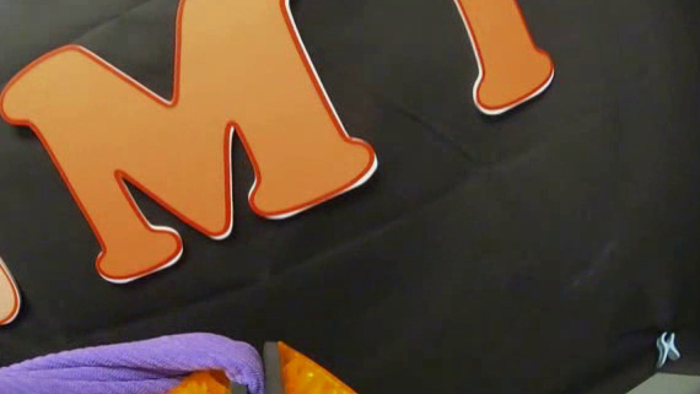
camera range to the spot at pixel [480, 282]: 0.59 m
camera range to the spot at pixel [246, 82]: 0.40 m
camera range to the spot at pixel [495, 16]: 0.47 m
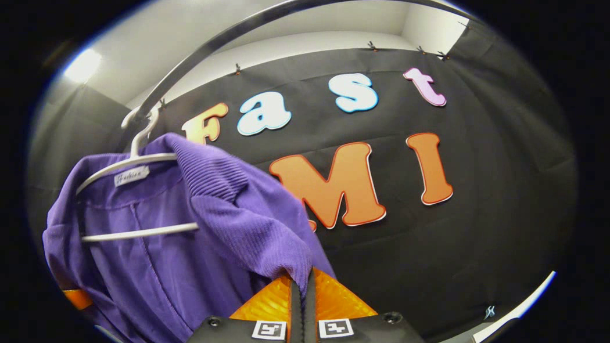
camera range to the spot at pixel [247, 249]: 0.12 m
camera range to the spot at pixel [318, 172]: 0.67 m
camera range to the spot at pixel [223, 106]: 0.80 m
